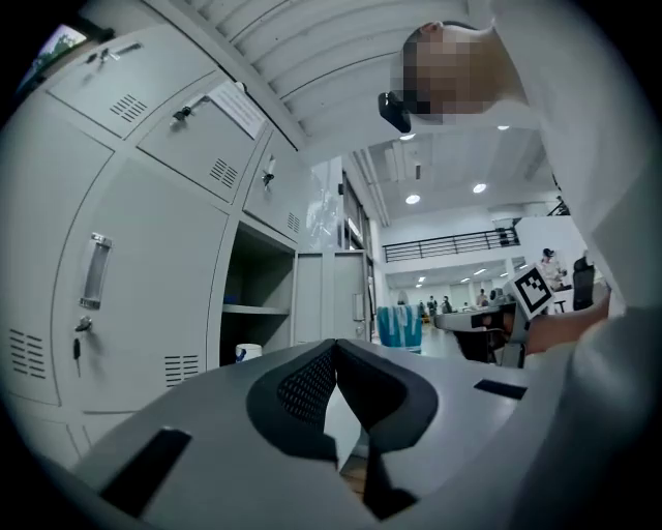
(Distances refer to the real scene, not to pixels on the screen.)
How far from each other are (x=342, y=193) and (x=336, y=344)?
2673 millimetres

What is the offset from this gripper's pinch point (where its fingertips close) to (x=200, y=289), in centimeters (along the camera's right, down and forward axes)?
(-27.4, -0.3, 14.7)

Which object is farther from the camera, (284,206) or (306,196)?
(306,196)

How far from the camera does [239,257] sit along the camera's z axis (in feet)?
2.399

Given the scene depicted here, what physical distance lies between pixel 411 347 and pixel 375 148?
4.507m

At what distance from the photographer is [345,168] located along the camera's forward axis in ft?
12.421

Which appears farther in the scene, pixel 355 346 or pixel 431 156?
pixel 431 156

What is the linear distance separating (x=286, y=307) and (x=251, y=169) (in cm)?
49.8

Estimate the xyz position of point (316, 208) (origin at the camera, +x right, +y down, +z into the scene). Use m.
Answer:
(-0.092, -0.315, 0.849)

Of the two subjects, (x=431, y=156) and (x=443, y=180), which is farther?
(x=443, y=180)

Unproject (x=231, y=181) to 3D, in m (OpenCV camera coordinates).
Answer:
(-0.263, -0.216, 0.337)

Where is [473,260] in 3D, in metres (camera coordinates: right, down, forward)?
(5.367, -0.156, 4.770)

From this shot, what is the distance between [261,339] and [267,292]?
0.668 ft

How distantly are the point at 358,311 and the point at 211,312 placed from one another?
1.344ft

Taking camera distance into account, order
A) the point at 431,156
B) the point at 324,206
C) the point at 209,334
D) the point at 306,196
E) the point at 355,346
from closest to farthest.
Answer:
the point at 355,346 < the point at 209,334 < the point at 306,196 < the point at 324,206 < the point at 431,156

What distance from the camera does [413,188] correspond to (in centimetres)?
471.9

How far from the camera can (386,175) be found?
4.343 m

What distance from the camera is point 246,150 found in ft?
1.243

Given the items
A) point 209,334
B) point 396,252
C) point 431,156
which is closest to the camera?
point 209,334

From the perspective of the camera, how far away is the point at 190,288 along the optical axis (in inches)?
9.43

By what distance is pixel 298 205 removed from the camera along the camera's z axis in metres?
0.604

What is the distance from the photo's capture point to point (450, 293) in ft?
17.523

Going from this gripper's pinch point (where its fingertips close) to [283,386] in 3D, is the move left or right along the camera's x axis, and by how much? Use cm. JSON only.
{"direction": "left", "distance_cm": 2.8}

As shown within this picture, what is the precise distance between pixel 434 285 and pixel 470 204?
363.3 cm

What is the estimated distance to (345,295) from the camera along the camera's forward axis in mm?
516

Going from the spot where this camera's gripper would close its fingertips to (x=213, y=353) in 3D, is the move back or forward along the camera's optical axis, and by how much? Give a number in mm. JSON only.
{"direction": "forward", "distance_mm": 146}

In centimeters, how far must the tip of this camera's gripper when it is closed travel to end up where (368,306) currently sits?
41.1
